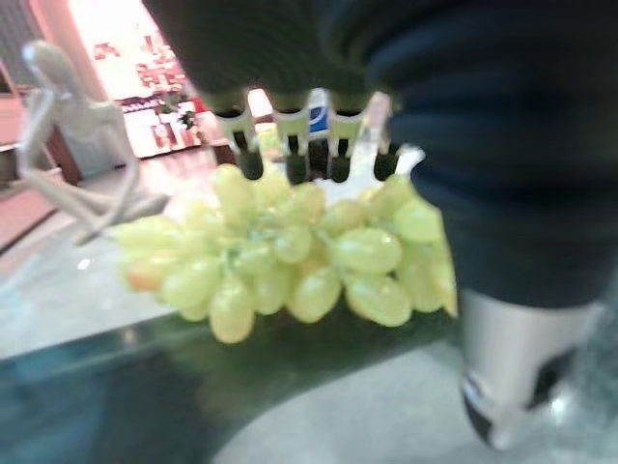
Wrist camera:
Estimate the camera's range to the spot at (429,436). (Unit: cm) 11.9 centimetres
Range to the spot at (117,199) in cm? 36.7 centimetres
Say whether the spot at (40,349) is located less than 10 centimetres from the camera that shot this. No
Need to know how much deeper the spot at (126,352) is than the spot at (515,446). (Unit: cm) 8.6 centimetres
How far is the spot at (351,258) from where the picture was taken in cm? 15.5 centimetres
